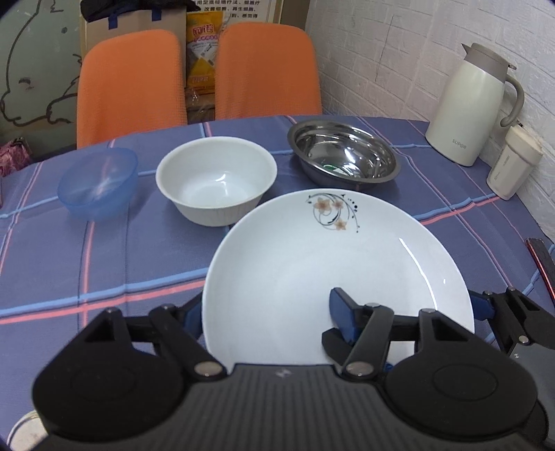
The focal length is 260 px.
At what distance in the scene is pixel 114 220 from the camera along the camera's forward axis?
22.8 cm

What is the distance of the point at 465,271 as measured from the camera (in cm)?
24.8

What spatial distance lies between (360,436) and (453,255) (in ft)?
0.95

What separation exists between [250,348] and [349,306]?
0.190 ft

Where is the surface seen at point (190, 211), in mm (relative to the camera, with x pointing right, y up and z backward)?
(-80, 16, -206)

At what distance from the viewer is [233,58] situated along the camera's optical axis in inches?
26.13

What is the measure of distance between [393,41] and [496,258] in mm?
707

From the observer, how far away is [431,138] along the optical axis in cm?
45.4

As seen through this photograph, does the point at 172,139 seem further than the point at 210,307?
Yes

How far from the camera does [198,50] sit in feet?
2.78

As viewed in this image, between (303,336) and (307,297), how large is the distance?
0.085ft

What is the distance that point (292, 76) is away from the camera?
2.519 feet

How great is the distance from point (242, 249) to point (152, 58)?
0.74 meters

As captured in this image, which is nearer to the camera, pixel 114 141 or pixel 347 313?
pixel 347 313

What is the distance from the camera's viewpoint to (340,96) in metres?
0.93

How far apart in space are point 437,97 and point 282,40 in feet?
1.73

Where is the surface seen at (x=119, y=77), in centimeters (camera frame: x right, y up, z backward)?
(-48.7, 44.8, -53.9)

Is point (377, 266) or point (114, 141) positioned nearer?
point (377, 266)

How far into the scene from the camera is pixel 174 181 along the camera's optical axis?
240 mm

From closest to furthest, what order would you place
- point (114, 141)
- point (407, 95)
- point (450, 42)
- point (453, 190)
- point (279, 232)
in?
1. point (279, 232)
2. point (114, 141)
3. point (453, 190)
4. point (450, 42)
5. point (407, 95)

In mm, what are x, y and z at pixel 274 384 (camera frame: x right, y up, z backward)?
(-3, -38, -55)

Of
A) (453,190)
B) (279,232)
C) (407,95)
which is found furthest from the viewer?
(407,95)

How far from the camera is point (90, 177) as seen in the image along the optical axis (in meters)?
0.24
